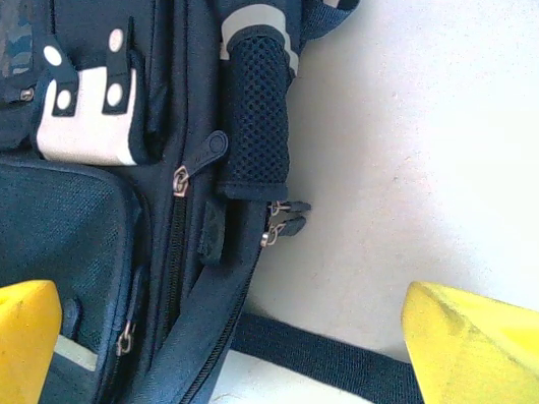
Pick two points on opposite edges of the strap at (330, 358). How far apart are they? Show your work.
Actual span ≈ 2.4 cm
Edges: (323, 381), (337, 341)
Span in the image = √((337 - 323)² + (381 - 341)²) = 42 px
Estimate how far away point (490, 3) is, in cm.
20.1
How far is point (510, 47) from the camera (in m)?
0.19
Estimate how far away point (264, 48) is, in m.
0.18
